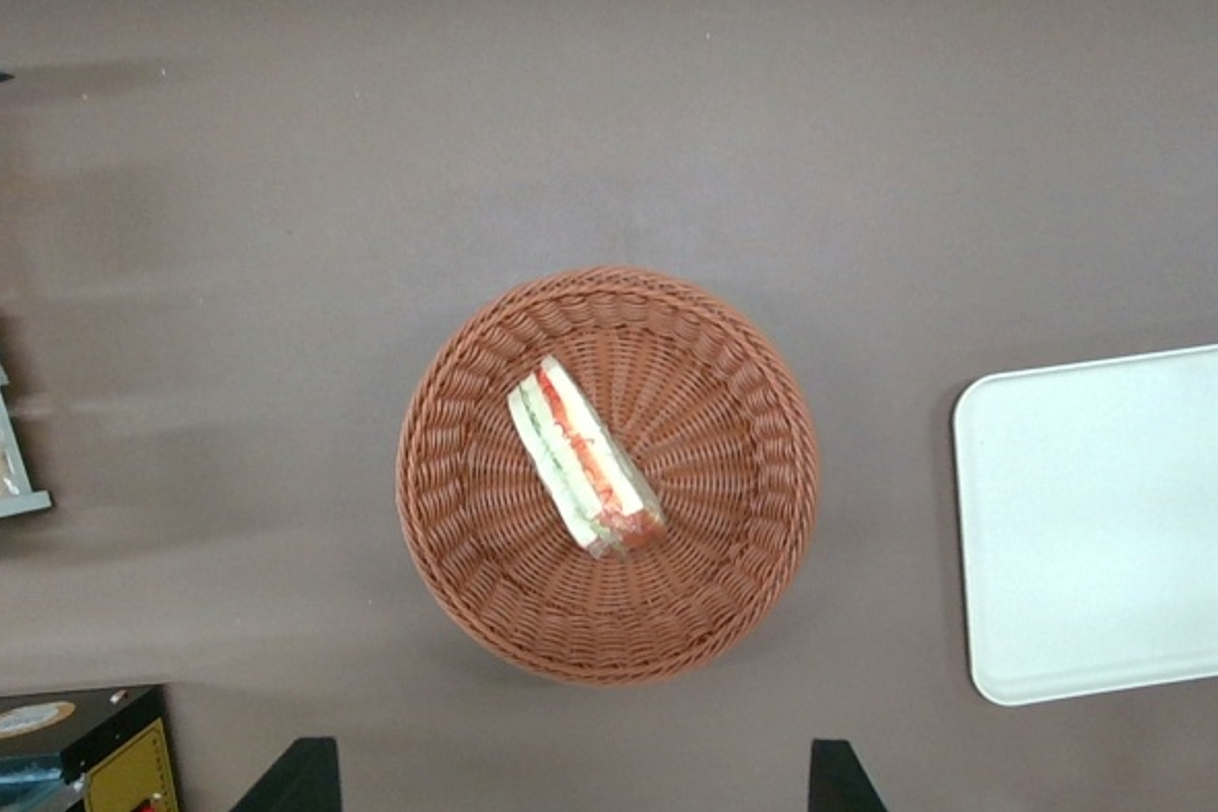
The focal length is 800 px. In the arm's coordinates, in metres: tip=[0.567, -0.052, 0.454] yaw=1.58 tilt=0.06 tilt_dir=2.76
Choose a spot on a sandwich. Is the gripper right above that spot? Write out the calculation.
Sandwich: pixel (584, 462)
Spot straight below the gripper: (606, 520)
Gap right in the picture ~ -0.014 m
Gap up in the picture ~ 0.033 m
Picture right, in the arm's axes = (cos(yaw), sin(yaw)) = (cos(1.58), sin(1.58)) = (-0.009, 1.000)
Picture up, in the arm's axes = (-sin(yaw), cos(yaw)) = (-1.000, -0.009)
Move = gap right * picture right + gap up * picture up = -0.014 * (-0.009, 1.000) + 0.033 * (-1.000, -0.009) = (-0.033, -0.014) m
New position = tip + move = (0.567, -0.052) + (-0.033, -0.014) = (0.534, -0.066) m
Length of the move = sqrt((-0.033)**2 + (-0.014)**2) = 0.036 m
Lined up (within 0.02 m)? 0.036 >= 0.02, so no
